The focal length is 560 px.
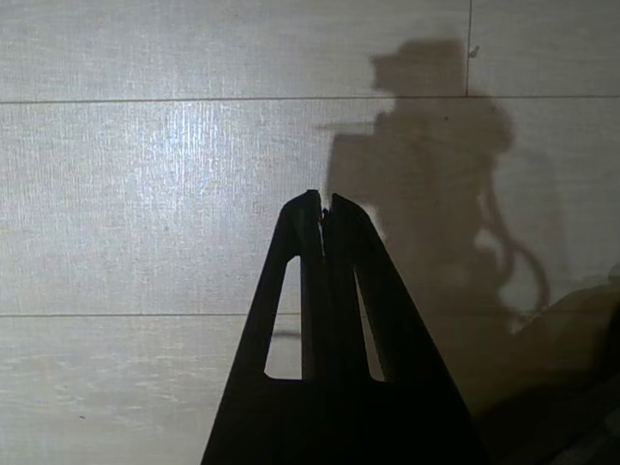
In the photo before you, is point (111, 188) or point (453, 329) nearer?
point (111, 188)

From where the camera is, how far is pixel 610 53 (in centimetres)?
48.8

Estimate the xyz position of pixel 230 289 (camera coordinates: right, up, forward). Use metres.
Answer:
(-0.073, -0.052, 0.509)

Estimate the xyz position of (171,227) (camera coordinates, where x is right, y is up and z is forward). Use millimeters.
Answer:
(-125, 5, 496)

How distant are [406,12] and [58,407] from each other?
48.3 cm

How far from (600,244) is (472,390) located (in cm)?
17.8

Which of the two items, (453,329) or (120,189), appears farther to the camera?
(453,329)

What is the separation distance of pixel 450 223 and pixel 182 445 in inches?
13.13

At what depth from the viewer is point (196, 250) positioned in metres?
0.501

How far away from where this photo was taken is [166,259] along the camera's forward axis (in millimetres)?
501

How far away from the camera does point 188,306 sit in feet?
1.675

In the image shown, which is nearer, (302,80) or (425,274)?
(302,80)

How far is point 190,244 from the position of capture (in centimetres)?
50.0

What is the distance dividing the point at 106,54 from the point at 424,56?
0.270 metres

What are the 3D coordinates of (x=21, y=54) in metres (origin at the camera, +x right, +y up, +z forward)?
(-0.247, 0.152, 0.460)

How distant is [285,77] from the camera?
18.78 inches

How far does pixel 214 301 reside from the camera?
0.511 metres

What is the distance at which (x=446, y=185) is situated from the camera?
50.4 cm

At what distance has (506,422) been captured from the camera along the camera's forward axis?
1.806ft

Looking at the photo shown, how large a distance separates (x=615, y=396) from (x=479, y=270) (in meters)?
0.184

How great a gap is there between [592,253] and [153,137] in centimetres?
40.7
